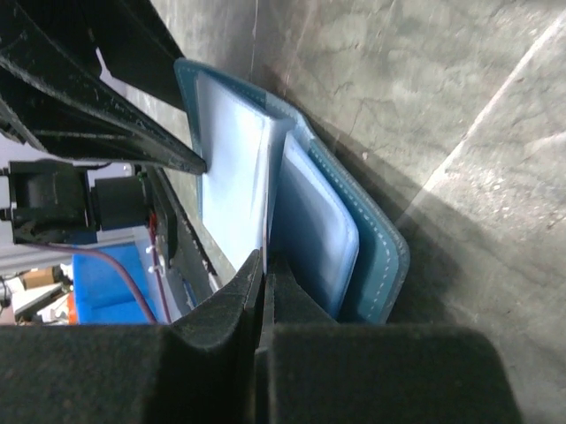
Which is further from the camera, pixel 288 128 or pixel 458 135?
pixel 288 128

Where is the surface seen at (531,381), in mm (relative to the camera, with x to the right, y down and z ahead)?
(53, 36, 81)

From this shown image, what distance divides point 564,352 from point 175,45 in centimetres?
19.0

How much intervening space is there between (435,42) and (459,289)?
0.197 feet

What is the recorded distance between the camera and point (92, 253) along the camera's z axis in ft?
1.349

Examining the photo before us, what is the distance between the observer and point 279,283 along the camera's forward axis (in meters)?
0.105

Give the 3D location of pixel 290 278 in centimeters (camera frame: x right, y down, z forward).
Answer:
(0.2, 1.9, 11.0)

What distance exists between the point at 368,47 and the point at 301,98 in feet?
0.134

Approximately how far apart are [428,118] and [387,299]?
49 mm

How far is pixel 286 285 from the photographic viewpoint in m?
0.104

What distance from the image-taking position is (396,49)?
0.102 metres

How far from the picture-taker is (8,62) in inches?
5.23

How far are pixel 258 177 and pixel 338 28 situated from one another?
65 mm

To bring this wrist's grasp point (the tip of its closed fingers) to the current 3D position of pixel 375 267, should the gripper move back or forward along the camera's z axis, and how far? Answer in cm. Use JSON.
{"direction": "back", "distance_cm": 4.3}

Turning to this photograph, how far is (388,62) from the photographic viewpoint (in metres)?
0.105

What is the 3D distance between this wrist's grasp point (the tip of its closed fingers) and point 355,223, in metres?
0.047

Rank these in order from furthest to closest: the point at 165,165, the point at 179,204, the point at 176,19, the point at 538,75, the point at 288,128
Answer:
the point at 179,204 > the point at 176,19 > the point at 165,165 > the point at 288,128 > the point at 538,75

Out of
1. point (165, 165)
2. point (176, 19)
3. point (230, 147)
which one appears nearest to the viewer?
point (230, 147)

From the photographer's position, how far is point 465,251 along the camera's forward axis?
91 mm

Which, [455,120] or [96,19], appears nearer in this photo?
[455,120]

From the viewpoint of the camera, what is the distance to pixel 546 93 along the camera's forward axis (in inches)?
2.79

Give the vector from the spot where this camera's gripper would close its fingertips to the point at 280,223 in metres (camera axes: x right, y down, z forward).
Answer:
(0.005, -0.013, 0.003)

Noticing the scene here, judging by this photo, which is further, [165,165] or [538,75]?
[165,165]

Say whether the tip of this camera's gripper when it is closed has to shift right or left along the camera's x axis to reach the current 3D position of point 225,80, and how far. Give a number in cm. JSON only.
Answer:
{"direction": "left", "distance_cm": 2.0}

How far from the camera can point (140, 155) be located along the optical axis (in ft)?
0.659

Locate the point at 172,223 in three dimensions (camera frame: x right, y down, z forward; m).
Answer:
(-0.111, 0.012, 0.388)

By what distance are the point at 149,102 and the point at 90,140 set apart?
0.279m
